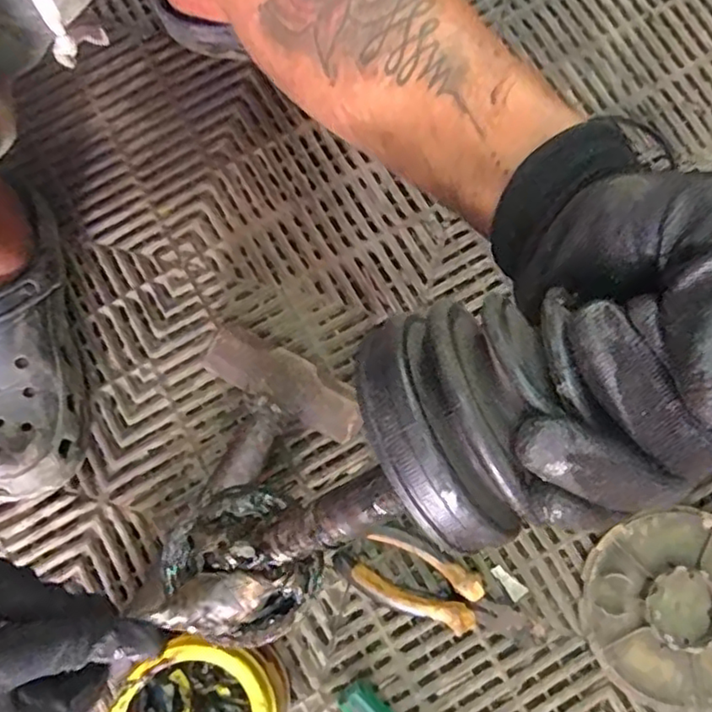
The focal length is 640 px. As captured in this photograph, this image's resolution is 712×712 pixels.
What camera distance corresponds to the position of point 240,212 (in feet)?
1.811

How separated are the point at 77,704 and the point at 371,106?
0.314 meters

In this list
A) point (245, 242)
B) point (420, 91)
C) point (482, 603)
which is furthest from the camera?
point (245, 242)

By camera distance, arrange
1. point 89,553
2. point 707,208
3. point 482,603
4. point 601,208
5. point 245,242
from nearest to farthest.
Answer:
point 707,208 → point 601,208 → point 482,603 → point 89,553 → point 245,242

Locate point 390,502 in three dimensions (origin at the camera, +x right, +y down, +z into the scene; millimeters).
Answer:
(14, 61, 262)

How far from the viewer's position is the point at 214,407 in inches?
20.22

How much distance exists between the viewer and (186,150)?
1.862 feet

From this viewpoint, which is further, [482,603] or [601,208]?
[482,603]

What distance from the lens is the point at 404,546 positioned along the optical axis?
0.455m

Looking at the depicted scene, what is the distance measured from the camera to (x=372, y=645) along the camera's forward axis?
464mm

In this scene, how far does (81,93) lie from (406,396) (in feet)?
1.691

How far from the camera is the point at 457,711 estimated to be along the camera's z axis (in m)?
0.441

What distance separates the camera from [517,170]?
0.798ft

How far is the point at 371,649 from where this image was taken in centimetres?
46.3

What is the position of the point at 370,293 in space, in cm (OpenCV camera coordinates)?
(1.3, -5.0, 52.9)

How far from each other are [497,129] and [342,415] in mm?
259

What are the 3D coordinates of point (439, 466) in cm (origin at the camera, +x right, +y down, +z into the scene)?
(2.5, 3.3, 18.9)

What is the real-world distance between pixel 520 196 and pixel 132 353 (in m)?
0.378

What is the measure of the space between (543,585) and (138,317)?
382mm

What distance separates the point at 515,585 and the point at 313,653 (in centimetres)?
15.7

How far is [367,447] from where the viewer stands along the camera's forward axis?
50.0 cm

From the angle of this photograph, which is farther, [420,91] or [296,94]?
[296,94]

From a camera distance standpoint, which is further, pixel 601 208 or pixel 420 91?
pixel 420 91
